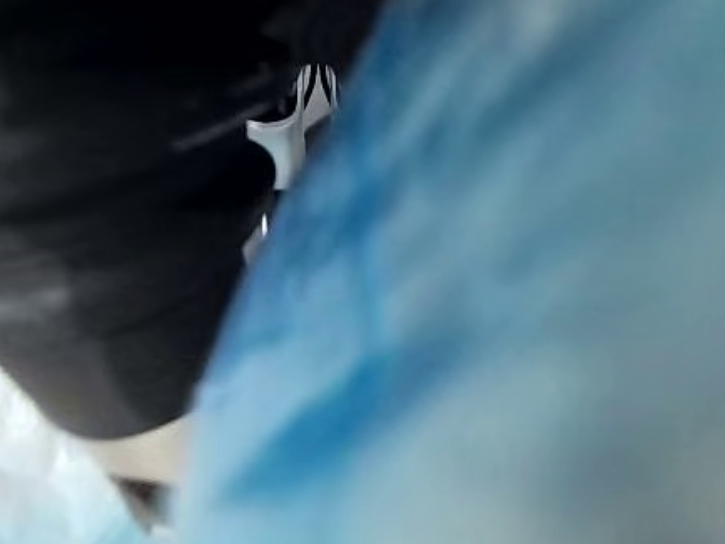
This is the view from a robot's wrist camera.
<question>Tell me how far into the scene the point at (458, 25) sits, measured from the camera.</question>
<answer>4.4 in</answer>
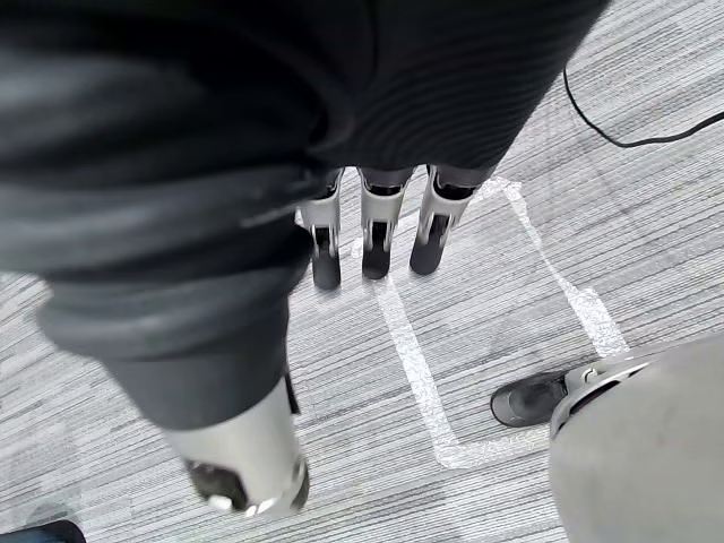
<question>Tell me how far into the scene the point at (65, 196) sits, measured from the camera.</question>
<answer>1.6 in</answer>
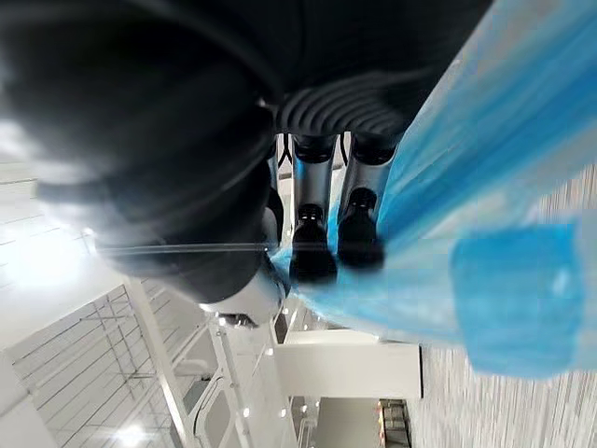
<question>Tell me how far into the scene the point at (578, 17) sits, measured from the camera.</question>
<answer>4.1 in</answer>
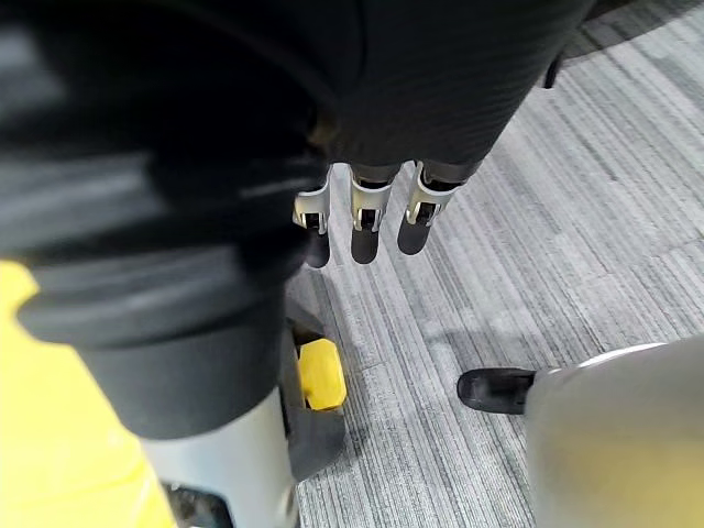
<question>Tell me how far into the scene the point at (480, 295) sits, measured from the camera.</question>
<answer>22.6 in</answer>
